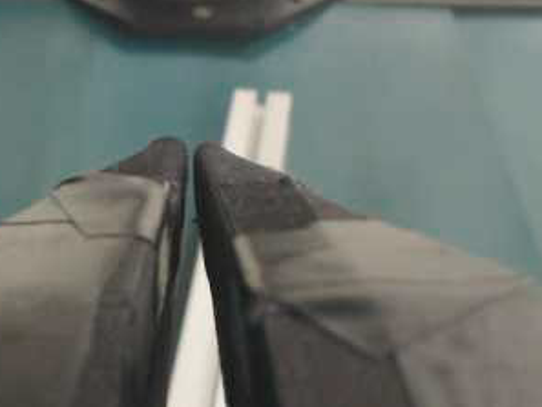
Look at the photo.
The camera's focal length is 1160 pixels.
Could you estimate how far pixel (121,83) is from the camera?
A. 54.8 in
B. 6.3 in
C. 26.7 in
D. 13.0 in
C. 26.7 in
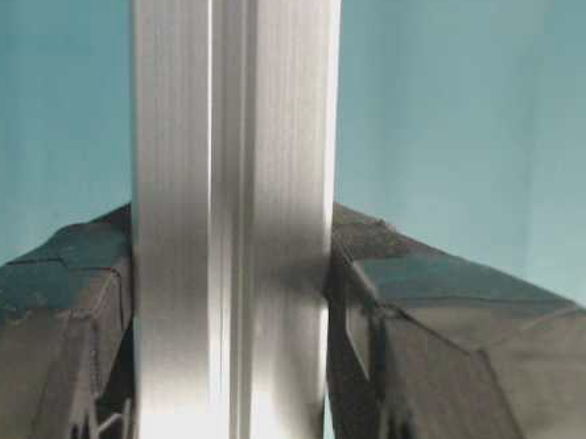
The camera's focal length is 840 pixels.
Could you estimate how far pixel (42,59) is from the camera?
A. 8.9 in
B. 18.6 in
B. 18.6 in
